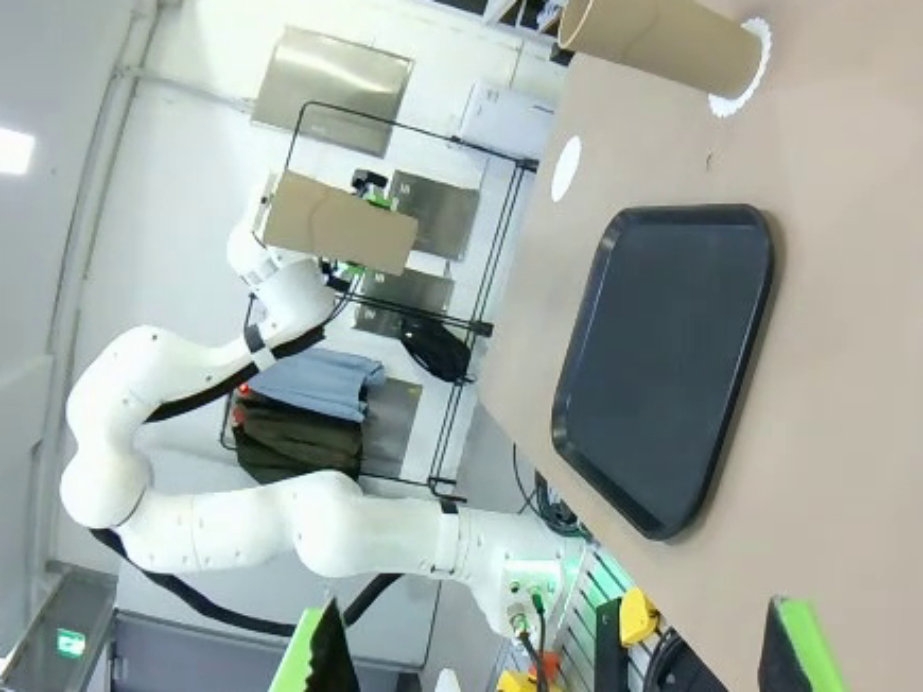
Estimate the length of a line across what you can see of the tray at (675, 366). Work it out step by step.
True size ≈ 26.5 cm
Edges: (617, 510), (705, 206)
Apparent size = √((705 - 617)² + (510 - 206)²) = 316 px
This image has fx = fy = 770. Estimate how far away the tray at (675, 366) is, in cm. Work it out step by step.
Depth = focal length × true size / apparent size = 770 × 26.5 / 316 = 64.6 cm
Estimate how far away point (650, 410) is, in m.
0.652
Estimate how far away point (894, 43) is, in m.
0.425
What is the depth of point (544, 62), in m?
4.309
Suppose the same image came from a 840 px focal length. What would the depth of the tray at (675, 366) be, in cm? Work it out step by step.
Depth = focal length × true size / apparent size = 840 × 26.5 / 316 = 70.4 cm
